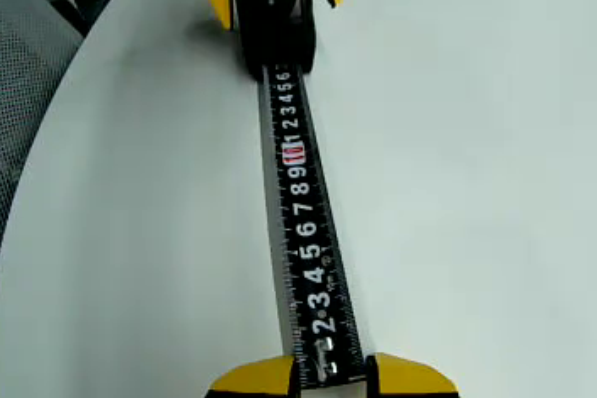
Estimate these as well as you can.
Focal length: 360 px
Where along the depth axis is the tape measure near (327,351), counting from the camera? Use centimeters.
11.6 cm

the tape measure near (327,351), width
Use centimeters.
2.4 cm

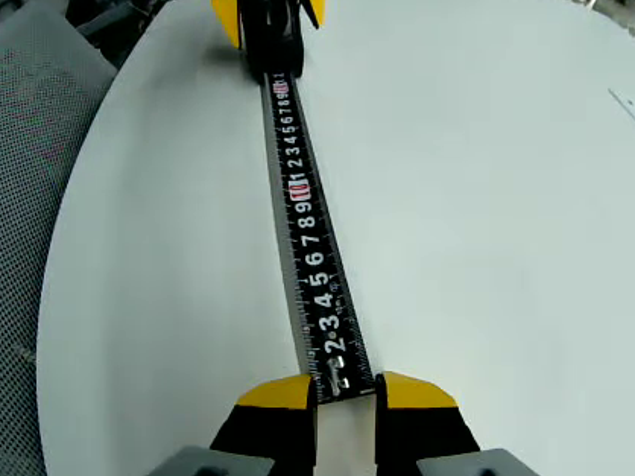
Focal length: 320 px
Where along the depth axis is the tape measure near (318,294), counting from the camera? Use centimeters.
13.9 cm

